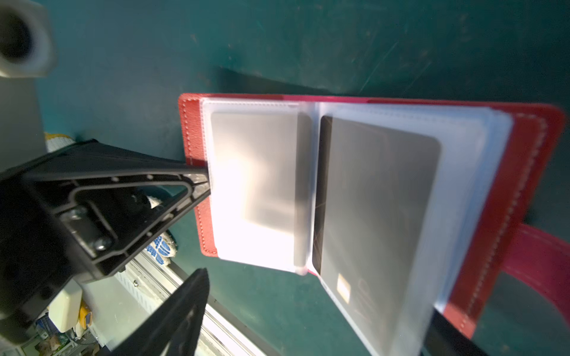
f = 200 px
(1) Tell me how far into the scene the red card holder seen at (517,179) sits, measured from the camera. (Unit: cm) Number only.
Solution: 6.7
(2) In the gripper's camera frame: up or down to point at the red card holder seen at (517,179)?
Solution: up
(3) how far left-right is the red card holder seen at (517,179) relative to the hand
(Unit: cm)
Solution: right: 7.3
